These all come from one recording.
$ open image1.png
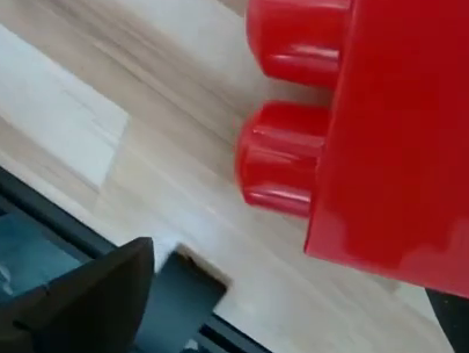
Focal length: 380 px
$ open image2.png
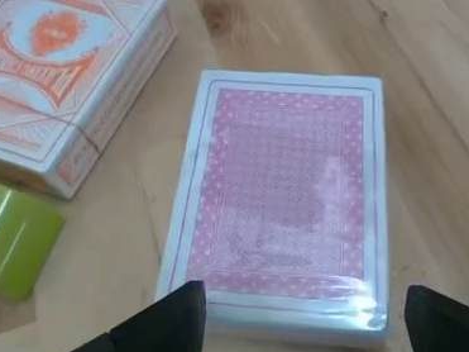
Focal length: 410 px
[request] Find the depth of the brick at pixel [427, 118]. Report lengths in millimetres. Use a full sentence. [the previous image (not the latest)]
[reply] The z-distance from the camera to the brick at pixel [427, 118] is 63 millimetres.
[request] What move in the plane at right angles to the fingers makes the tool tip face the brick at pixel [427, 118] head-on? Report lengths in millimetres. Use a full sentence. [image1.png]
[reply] Before approaching the brick at pixel [427, 118], the arm must first move 19 millimetres to the right and 45 millimetres up.
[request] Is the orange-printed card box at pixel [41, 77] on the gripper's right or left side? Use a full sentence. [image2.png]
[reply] The lateral correction needed for the orange-printed card box at pixel [41, 77] is to the left.
